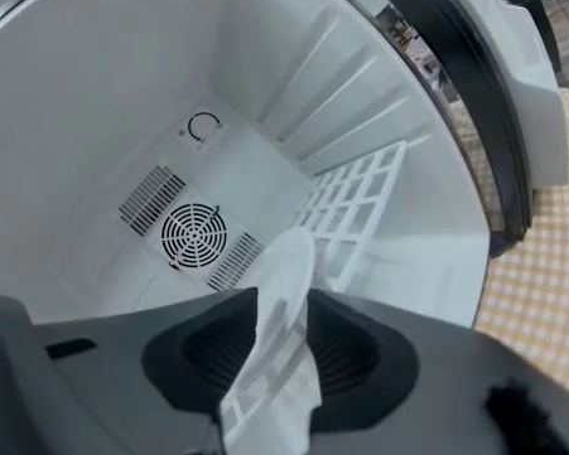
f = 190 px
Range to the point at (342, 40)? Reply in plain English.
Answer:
About 9.8 cm.
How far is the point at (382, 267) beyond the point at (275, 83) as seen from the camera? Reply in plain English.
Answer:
Looks like 13.3 cm.
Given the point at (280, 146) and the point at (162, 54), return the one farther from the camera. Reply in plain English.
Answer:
The point at (280, 146), I'd say.
